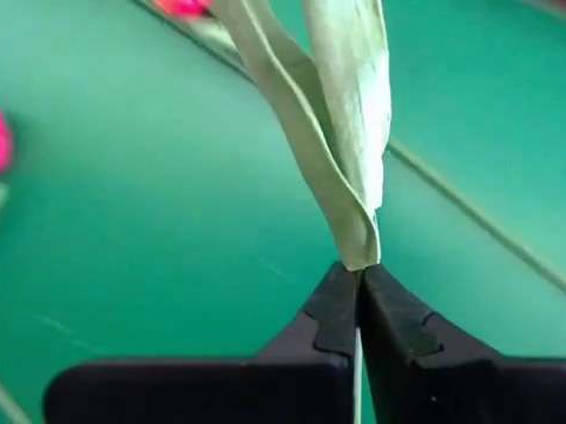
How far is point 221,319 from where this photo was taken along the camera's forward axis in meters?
0.241

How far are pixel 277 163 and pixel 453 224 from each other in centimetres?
11.2

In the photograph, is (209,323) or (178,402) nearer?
(178,402)

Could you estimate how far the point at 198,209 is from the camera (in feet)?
0.806

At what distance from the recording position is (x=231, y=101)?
9.59 inches

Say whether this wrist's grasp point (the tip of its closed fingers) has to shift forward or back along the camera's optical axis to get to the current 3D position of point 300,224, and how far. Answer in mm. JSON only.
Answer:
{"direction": "forward", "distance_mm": 126}

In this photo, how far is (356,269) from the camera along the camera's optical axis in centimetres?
9.8

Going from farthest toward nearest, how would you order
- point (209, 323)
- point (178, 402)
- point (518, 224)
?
point (209, 323) > point (518, 224) > point (178, 402)

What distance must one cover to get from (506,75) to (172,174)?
213 mm

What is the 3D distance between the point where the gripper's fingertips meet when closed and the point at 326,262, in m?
0.123

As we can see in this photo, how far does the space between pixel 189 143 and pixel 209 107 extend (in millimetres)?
26

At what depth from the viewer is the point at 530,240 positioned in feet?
0.683

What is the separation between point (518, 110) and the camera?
8.34 inches

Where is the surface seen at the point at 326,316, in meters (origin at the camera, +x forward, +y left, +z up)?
(0.071, -0.008, -0.020)

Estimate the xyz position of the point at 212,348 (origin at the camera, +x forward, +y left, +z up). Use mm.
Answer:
(241, 43, -85)

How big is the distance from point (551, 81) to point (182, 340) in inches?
10.76

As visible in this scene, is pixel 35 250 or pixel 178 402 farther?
pixel 35 250

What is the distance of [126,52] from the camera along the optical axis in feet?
0.845

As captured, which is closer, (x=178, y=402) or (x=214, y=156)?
(x=178, y=402)

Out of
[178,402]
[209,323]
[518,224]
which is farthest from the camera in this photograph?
[209,323]

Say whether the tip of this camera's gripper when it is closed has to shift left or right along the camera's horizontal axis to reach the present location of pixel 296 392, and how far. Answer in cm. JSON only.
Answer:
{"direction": "left", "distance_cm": 2.0}

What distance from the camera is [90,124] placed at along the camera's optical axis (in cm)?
26.0

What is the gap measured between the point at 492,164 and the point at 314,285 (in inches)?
5.05

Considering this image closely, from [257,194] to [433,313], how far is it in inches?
6.96

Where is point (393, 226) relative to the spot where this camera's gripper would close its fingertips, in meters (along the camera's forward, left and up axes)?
(0.116, -0.045, 0.011)

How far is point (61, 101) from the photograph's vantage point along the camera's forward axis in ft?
0.868

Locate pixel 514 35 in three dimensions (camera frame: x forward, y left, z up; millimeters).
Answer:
(213, -138, 105)
